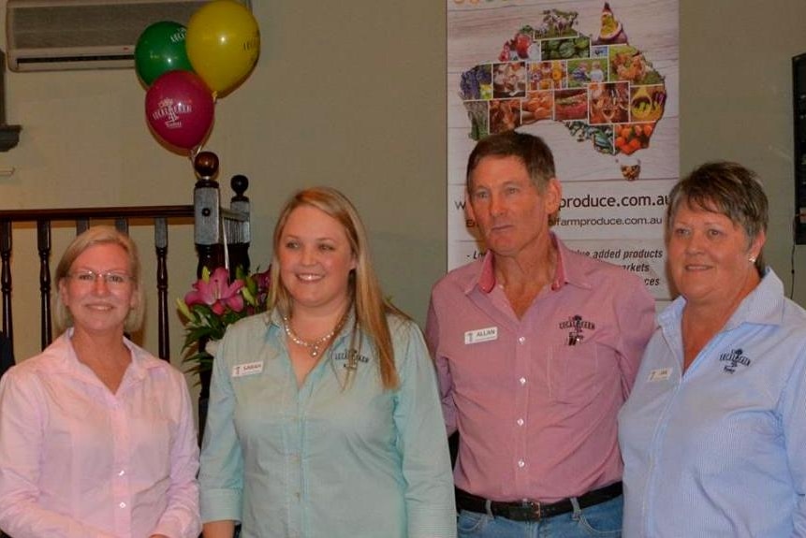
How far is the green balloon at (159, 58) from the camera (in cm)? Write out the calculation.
Opposite edges: (150, 24), (150, 85)
True size ≈ 29.2 cm
Size in the image = 85 - 24 = 61 px
Focal length ≈ 950 px
Depth = focal length × true size / size in the image = 950 × 29.2 / 61 = 454.8 cm
